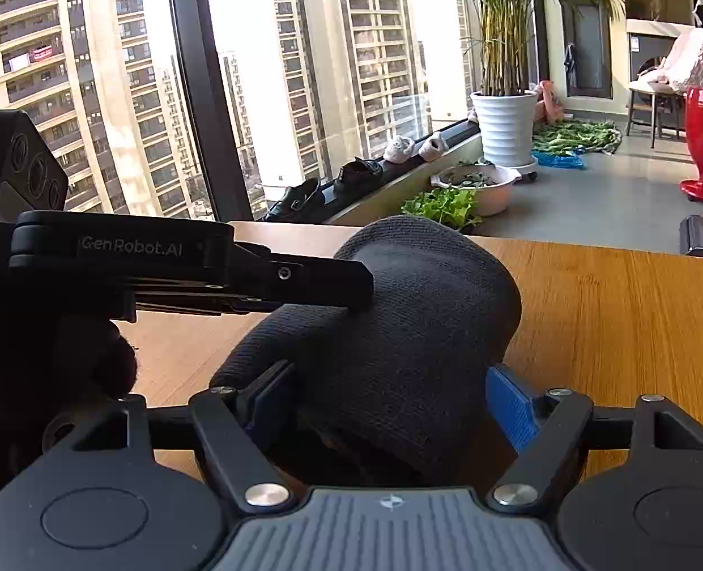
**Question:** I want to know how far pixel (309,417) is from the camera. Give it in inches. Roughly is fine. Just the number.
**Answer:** 5

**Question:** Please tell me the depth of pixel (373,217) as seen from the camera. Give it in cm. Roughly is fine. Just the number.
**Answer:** 142

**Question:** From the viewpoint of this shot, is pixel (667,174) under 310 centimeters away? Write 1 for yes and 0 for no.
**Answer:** 1

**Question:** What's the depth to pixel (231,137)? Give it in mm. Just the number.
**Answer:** 987

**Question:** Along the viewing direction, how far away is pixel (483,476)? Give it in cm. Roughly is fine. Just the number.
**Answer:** 16

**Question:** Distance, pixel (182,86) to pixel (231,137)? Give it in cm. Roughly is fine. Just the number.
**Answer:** 20

